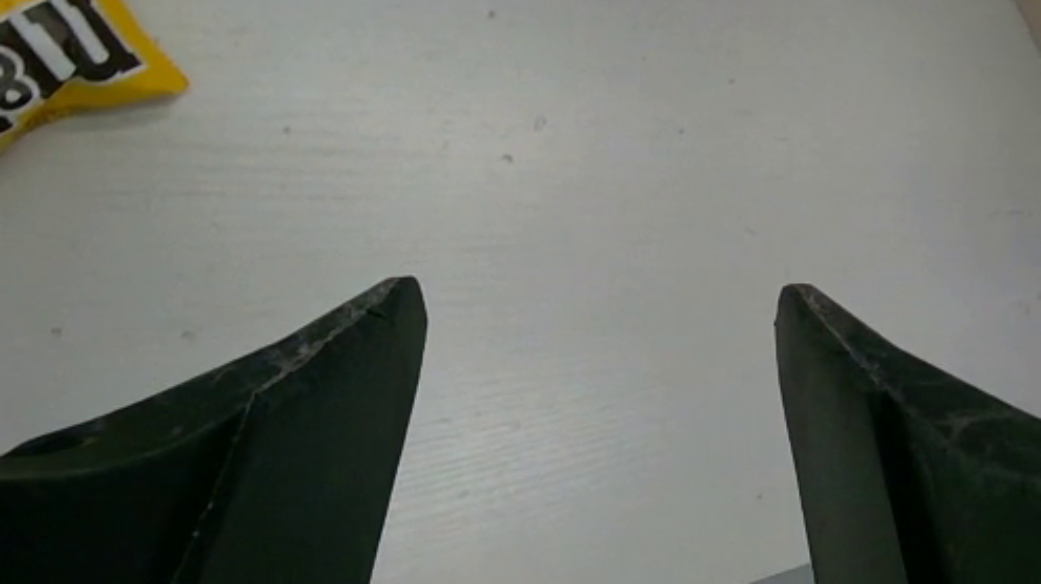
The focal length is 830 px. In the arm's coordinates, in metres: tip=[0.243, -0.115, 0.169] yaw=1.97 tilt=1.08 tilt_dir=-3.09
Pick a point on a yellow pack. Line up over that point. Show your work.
Yellow pack: pixel (53, 51)
Going straight down, the gripper lands at: (365, 291)
Error right in the image ≈ -0.092 m
Error up in the image ≈ 0.065 m
Image right, in the arm's axes = (cos(yaw), sin(yaw)) = (cos(1.97), sin(1.97)) = (-0.389, 0.921)
Image up, in the arm's axes = (-sin(yaw), cos(yaw)) = (-0.921, -0.389)
Move = error right * image right + error up * image up = -0.092 * (-0.389, 0.921) + 0.065 * (-0.921, -0.389) = (-0.024, -0.110) m
Goal = tip + move = (0.243, -0.115) + (-0.024, -0.110) = (0.219, -0.225) m
Distance to move = sqrt((-0.024)^2 + (-0.110)^2) = 0.113 m
Lined up before the move (within 0.02 m)? 0.113 >= 0.02, so no
